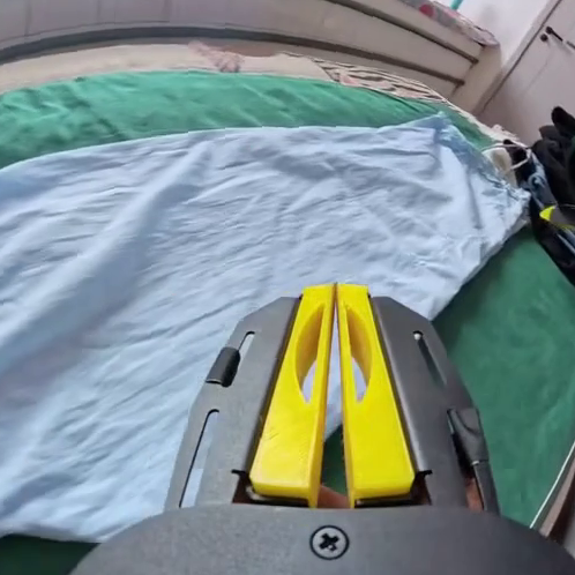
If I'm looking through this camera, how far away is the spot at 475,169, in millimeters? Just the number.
944
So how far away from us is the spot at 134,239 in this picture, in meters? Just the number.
0.42
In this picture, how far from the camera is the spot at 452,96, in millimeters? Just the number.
3032
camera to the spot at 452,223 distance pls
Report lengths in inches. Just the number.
27
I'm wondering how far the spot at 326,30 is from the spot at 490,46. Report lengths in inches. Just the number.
80
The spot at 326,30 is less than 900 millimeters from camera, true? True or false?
false
